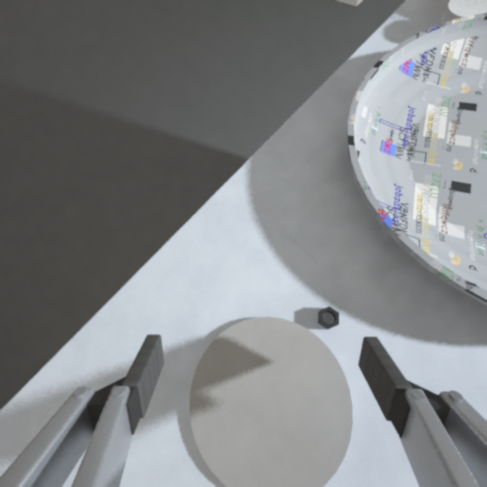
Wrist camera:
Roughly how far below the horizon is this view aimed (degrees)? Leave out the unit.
66
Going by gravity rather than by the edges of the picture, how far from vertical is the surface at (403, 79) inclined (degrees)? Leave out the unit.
64
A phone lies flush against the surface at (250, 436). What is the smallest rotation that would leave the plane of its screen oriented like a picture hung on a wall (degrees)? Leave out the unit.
90
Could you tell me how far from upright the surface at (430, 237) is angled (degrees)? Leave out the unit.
71
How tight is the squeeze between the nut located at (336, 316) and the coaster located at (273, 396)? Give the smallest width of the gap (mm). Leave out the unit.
8
